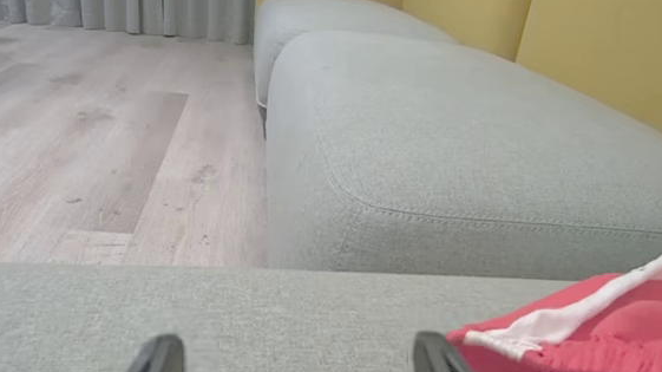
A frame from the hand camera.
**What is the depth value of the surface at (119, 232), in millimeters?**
roughly 1111 millimeters

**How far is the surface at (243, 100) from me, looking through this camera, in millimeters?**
roughly 2193 millimeters

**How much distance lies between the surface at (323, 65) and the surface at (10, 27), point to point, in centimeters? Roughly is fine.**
roughly 268 centimeters

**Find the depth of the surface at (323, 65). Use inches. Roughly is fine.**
roughly 41 inches

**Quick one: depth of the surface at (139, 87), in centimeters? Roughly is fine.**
roughly 220 centimeters

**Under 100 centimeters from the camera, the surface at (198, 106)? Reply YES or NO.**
NO

